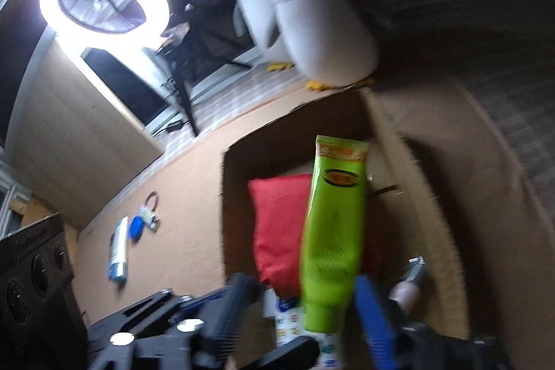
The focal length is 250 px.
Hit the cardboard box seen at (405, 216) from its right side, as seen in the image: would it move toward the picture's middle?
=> yes
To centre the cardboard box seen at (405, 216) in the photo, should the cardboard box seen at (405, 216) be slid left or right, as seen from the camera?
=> left
